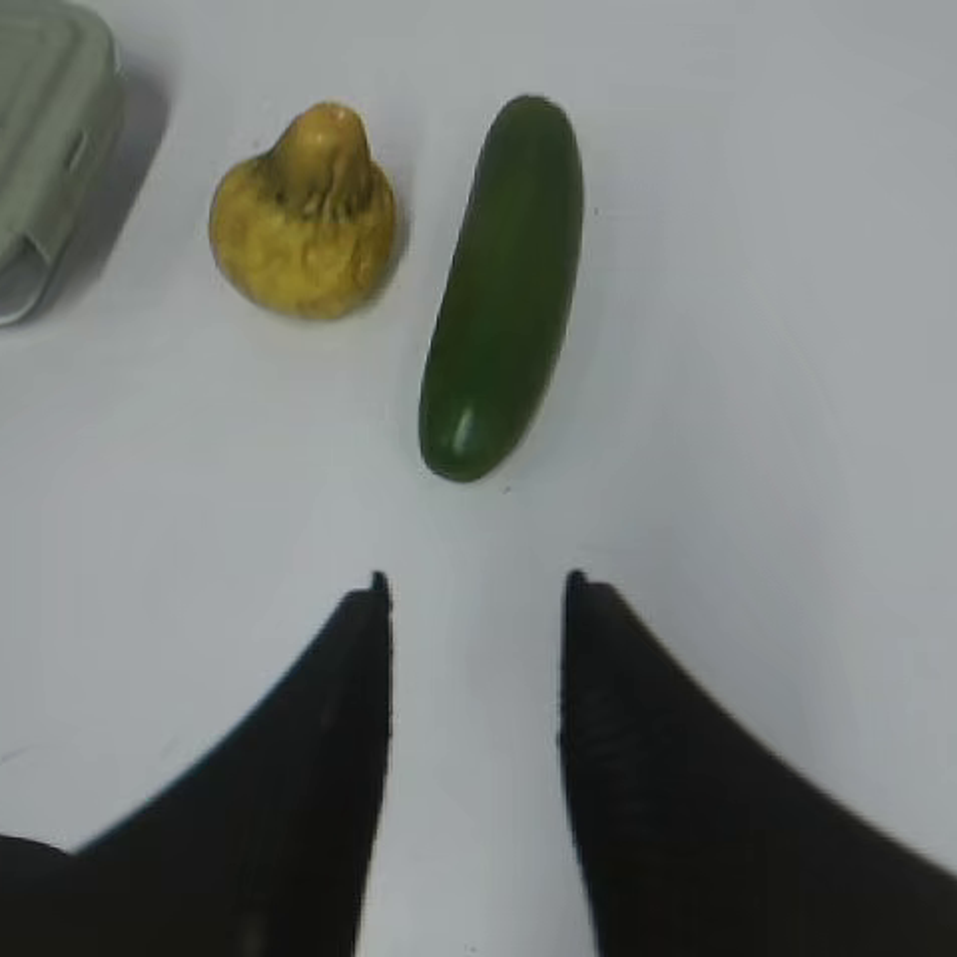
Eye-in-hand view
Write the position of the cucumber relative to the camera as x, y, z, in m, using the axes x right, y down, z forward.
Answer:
0.009, -0.057, 0.363
